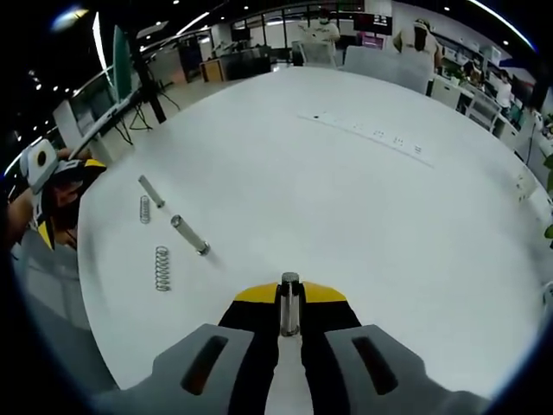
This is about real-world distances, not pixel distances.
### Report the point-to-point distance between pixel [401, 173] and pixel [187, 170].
34.3cm.

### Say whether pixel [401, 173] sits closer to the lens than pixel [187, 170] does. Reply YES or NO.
YES.

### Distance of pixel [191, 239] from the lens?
16.2cm.

